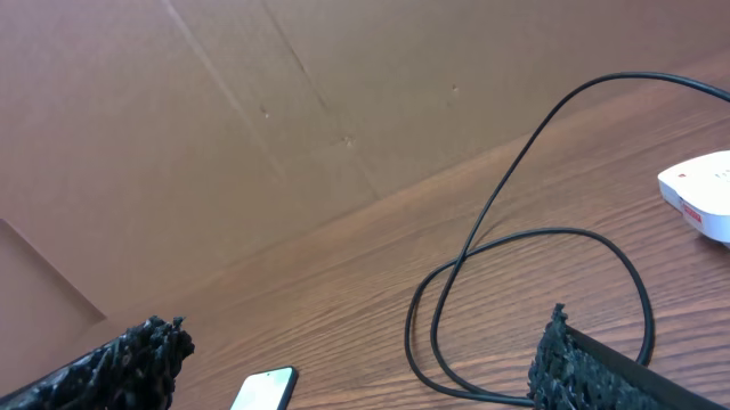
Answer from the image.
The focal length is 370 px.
For this image, determine the depth of the point at (473, 219). (Unit: metres) No need to be exact. -> 0.46
Could you tell me how far apart the point at (51, 267) and the point at (95, 321) really are? (Unit: metres) No need to be exact. -> 0.18
i need the depth for the point at (95, 321)
(Unit: metres) No need to be exact. -> 0.98
From this vantage point, how far off is the point at (640, 370)? (Unit: metres) No need to be exact. -> 0.07
Work out how far the point at (51, 267) is from the camera's viewpoint. (Unit: metres) No need to be exact. -> 0.91
i need the depth for the point at (31, 288)
(Unit: metres) No need to be exact. -> 0.91
More than 0.7 m between the camera and the point at (605, 85)? -> nope
The point at (640, 370) to the point at (473, 219), how far? (Unit: metres) No need to be exact. -> 0.40
